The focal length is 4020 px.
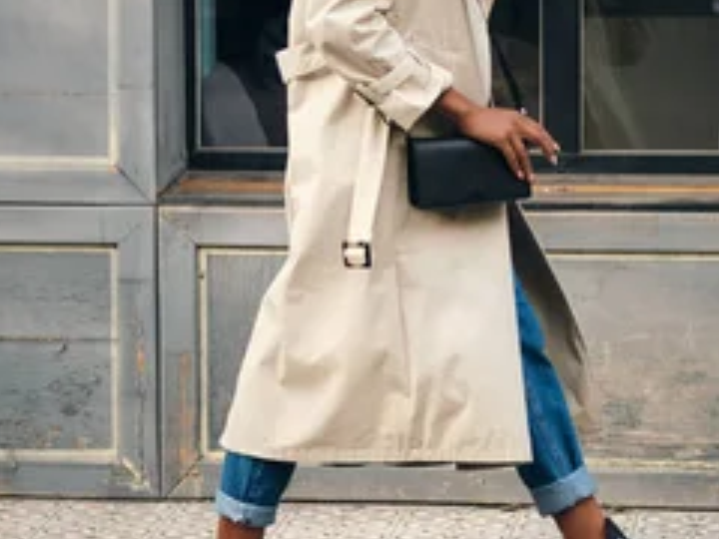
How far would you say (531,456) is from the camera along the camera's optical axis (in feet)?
26.5

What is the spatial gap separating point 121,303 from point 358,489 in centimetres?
80

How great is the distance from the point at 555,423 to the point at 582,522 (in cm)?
21

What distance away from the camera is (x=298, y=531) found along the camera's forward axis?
10.2m

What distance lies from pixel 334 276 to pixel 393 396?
0.89 ft

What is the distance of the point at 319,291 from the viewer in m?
8.16

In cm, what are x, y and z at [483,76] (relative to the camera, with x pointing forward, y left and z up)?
(824, -25, 40)

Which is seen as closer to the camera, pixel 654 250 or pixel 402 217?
pixel 402 217

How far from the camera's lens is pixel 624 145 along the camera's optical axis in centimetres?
1083

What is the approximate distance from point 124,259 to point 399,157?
2.59 meters

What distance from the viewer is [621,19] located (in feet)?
35.6

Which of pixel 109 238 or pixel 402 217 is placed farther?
pixel 109 238

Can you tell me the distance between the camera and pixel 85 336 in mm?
10691

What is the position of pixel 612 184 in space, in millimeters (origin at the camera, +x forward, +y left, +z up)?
(10674, -671, 226)

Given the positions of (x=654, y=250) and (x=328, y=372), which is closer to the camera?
(x=328, y=372)

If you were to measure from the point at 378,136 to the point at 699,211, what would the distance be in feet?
7.93

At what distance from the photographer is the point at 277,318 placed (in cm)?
820

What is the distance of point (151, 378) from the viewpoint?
10666 mm

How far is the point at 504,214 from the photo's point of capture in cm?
822

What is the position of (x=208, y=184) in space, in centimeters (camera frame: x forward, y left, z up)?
(1080, 41, 23)

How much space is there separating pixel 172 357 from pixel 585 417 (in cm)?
231
